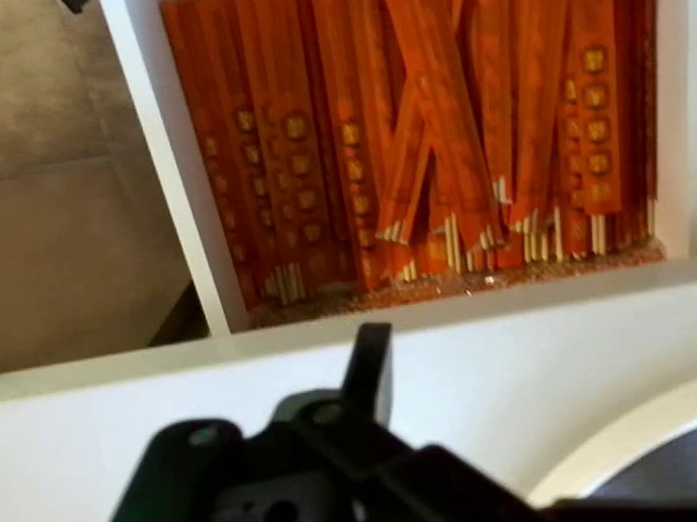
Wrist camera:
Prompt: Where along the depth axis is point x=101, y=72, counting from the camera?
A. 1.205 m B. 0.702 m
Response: A

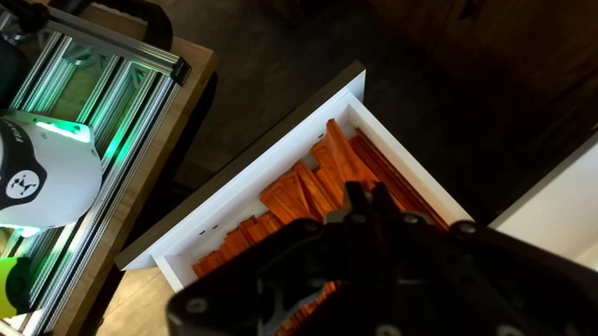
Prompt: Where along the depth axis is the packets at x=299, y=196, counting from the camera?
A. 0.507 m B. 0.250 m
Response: A

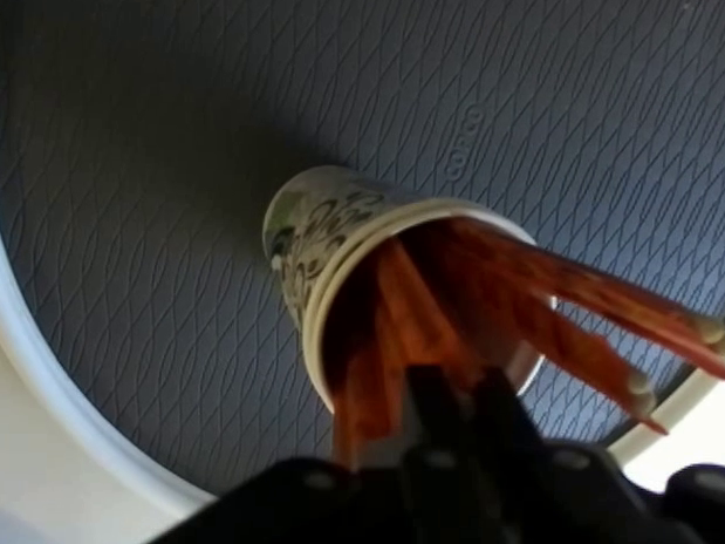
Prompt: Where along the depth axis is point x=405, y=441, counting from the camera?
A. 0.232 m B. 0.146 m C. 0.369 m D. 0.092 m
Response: B

